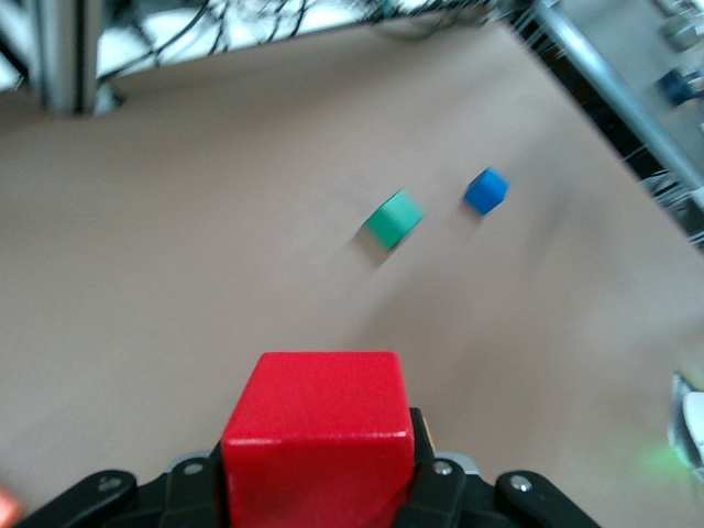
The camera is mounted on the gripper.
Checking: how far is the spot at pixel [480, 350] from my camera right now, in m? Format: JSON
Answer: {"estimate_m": 0.586}
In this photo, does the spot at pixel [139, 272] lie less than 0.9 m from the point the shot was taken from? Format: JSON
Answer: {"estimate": true}
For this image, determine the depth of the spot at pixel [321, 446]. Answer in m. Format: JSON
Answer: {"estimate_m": 0.111}
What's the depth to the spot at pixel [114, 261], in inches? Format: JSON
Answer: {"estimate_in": 15.4}
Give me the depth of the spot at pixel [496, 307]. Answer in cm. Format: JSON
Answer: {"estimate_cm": 64.6}
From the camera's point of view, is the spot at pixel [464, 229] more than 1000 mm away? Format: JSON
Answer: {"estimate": false}
